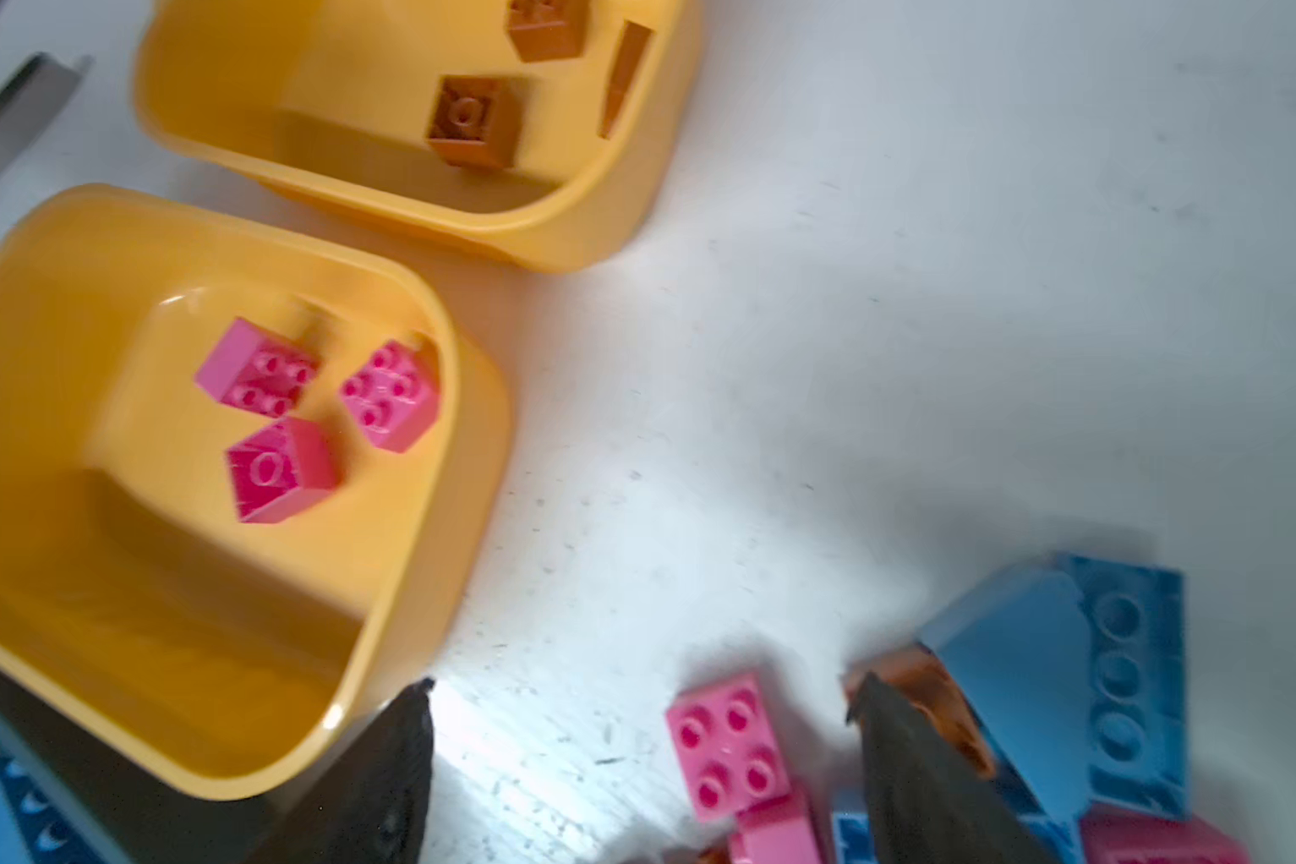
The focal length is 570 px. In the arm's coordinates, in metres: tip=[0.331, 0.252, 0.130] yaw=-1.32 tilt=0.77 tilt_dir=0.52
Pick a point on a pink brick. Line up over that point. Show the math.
Pink brick: pixel (726, 743)
Where the gripper would land: (728, 634)
Gap right in the picture ≈ 0.001 m
Gap up in the picture ≈ -0.028 m
Picture right, in the arm's axes = (cos(yaw), sin(yaw)) = (cos(-1.32), sin(-1.32)) = (0.248, -0.969)
Picture up, in the arm's axes = (-sin(yaw), cos(yaw)) = (0.969, 0.248)
Move = gap right × picture right + gap up × picture up = 0.001 × (0.248, -0.969) + (-0.028) × (0.969, 0.248) = (-0.027, -0.008) m
Target = tip + move = (0.331, 0.252) + (-0.027, -0.008) = (0.304, 0.244) m
Distance to move = √((-0.027)² + (-0.008)²) = 0.028 m
Lined up before the move (within 0.02 m)? 0.028 ≥ 0.02, so no
